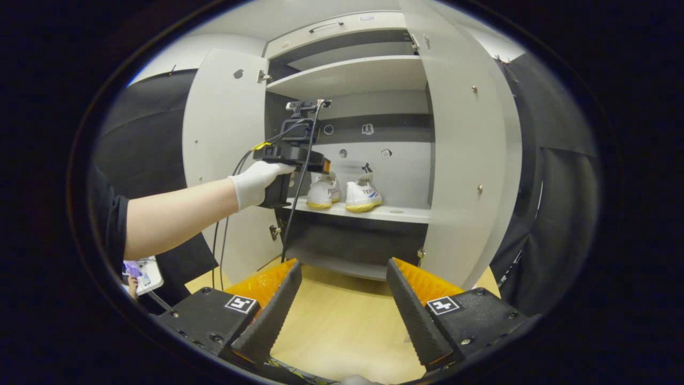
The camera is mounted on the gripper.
Depth reading at the light wooden floor at (342, 321)? Use a full sentence.
By my estimate, the light wooden floor at (342, 321) is 34.7 centimetres from the camera.
farther from camera: pixel (414, 242) or pixel (362, 296)? Use a full sentence.
Seen from the camera, of pixel (414, 242) and pixel (362, 296) the further one is pixel (414, 242).
What depth would a depth sensor at the camera report for pixel (326, 320)? Use a full sentence.
In camera coordinates, pixel (326, 320) has a depth of 34.9 centimetres.
Give the depth of pixel (286, 286) relative to the camera. Use a full sentence.
The distance between the camera and pixel (286, 286) comes out to 10.2 centimetres.
Pixel (367, 194) or pixel (300, 247), which one's closer? Use a full sentence.
Out of pixel (300, 247) and pixel (367, 194), closest to the camera is pixel (367, 194).
Please report the distance between the lens and pixel (379, 270). Use a full sentence.
Along the camera's viewing axis, pixel (379, 270) is 48.9 centimetres out.
